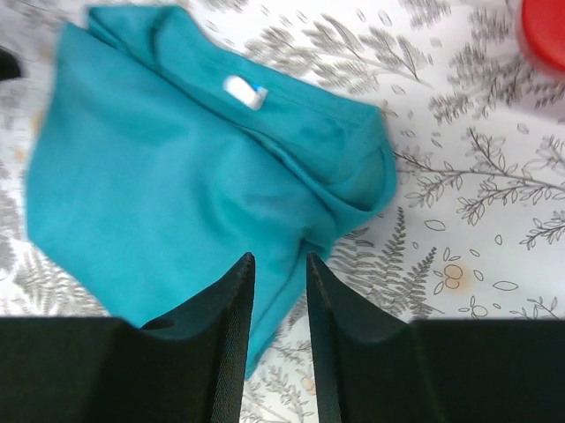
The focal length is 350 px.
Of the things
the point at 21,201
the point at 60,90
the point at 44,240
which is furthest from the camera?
the point at 21,201

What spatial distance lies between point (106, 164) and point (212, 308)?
21.1 cm

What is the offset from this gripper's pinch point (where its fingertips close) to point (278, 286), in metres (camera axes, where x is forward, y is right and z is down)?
(0.050, -0.001, 0.022)

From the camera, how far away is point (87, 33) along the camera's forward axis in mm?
250

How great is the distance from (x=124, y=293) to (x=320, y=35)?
22.6 centimetres

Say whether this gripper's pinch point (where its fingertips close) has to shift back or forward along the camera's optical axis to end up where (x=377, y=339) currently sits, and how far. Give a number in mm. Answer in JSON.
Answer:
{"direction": "back", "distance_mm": 108}

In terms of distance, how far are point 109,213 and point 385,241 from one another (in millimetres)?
200

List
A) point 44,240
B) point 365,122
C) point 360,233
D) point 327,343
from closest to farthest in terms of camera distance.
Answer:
point 327,343 → point 365,122 → point 360,233 → point 44,240

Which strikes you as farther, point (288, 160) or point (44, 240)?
point (44, 240)

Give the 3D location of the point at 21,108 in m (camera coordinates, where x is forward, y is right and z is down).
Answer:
(0.329, -0.251, -0.103)

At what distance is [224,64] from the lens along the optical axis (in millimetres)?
219

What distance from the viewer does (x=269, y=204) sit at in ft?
0.624

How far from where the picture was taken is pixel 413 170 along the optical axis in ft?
0.605

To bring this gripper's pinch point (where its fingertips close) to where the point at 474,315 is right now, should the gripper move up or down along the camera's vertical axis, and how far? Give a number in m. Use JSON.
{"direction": "down", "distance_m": 0.035}

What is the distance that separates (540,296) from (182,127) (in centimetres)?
21.5

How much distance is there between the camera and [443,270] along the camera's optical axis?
0.186 metres

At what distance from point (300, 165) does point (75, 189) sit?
0.616 ft

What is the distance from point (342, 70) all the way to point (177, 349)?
0.183m

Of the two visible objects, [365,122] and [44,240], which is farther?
[44,240]

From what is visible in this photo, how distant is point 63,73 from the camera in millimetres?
255

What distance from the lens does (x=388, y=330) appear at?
6.9cm

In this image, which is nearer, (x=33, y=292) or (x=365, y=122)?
(x=365, y=122)

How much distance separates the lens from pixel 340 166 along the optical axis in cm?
18.9

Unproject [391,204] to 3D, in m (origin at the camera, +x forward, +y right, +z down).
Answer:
(0.192, 0.060, -0.006)

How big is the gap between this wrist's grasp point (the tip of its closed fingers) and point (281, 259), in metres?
0.044

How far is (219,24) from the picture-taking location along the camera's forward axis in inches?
8.68

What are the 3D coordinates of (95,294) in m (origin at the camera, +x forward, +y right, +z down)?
(0.282, -0.153, 0.065)
